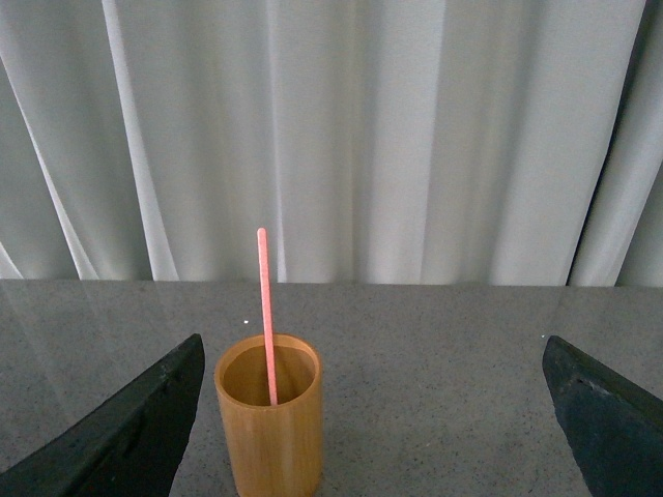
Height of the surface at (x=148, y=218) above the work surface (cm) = 11.5
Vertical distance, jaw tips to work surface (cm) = 29.0
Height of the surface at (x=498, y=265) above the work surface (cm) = 2.9
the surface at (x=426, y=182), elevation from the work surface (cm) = 17.1
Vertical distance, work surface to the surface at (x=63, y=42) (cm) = 34.1
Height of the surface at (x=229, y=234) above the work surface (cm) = 7.0
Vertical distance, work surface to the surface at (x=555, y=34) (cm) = 34.6
